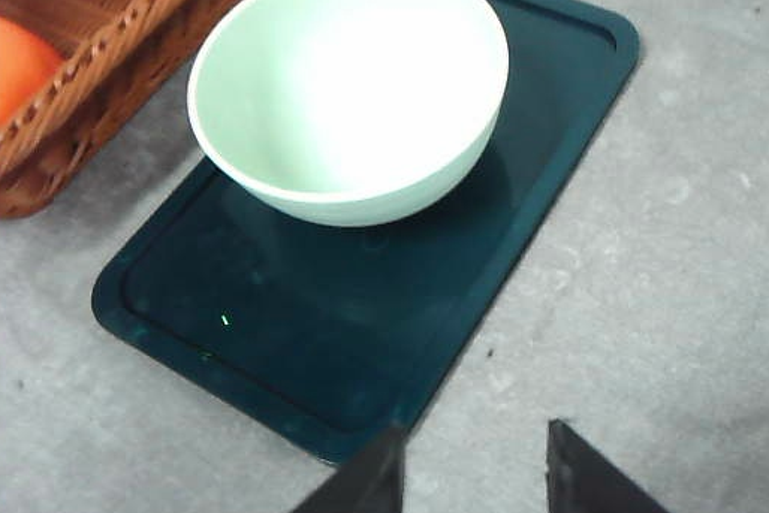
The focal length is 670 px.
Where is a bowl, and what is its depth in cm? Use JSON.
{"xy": [346, 88], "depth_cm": 33.6}
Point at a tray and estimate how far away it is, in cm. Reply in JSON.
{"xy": [329, 332], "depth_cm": 29.3}
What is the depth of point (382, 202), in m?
0.27
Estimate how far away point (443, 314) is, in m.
0.29
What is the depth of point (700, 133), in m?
0.33
